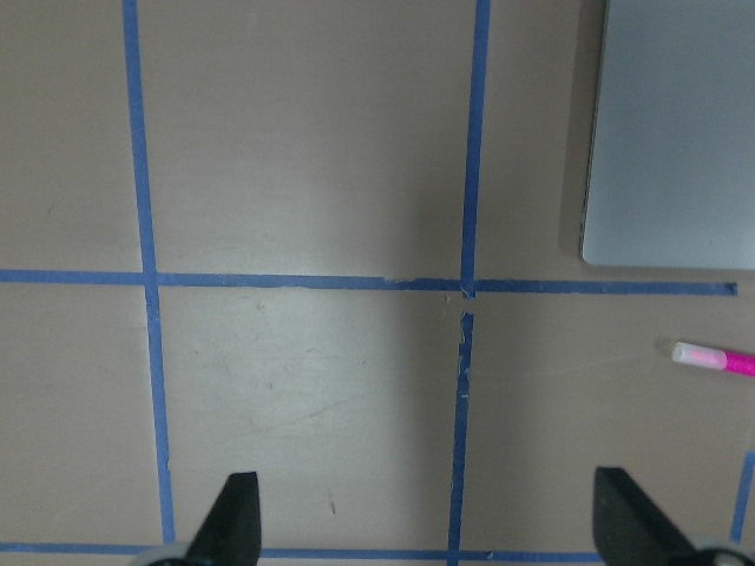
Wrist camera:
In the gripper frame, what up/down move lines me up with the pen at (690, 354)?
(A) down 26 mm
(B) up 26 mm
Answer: (A) down 26 mm
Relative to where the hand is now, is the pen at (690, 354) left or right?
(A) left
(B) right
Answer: (B) right
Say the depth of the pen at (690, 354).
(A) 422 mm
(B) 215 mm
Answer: (A) 422 mm
